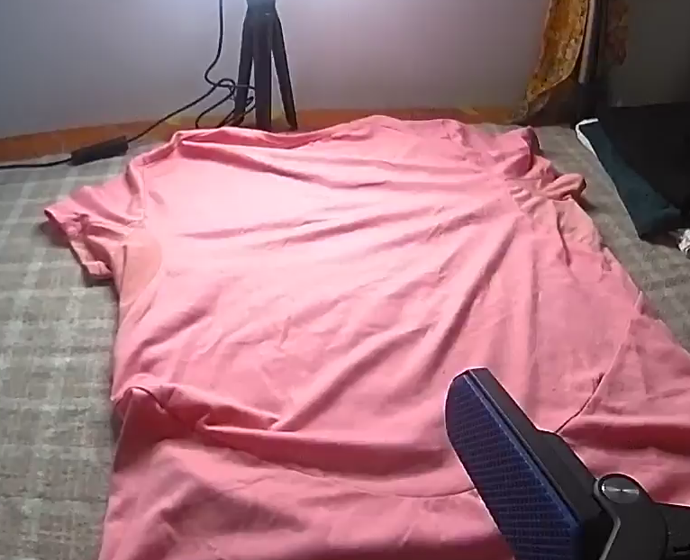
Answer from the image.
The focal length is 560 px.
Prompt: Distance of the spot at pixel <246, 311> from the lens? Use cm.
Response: 41.0 cm

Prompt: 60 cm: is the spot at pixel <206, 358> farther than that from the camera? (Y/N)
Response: N

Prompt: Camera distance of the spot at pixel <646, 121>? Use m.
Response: 0.600 m

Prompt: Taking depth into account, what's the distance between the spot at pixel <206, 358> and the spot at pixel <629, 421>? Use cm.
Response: 29.6 cm

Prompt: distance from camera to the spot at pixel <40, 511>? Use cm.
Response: 26.7 cm

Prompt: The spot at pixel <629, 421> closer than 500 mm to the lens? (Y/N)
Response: Y

